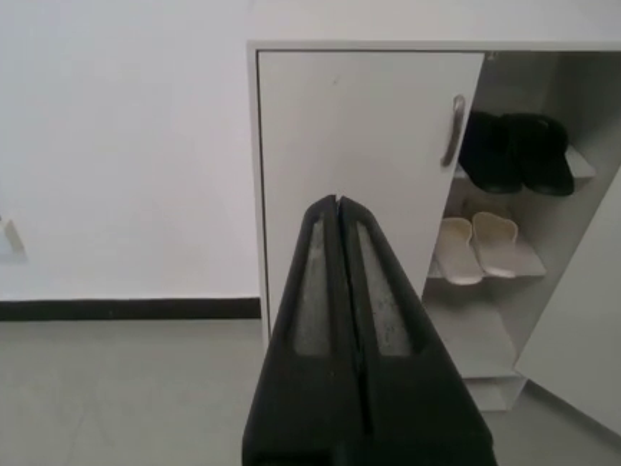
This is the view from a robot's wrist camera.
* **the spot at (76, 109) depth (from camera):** 760 millimetres
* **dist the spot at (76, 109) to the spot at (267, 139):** 430 millimetres
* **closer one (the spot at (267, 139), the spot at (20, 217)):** The spot at (267, 139)
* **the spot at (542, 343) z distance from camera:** 796 millimetres
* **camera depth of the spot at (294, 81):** 473 millimetres
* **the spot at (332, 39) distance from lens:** 452 millimetres
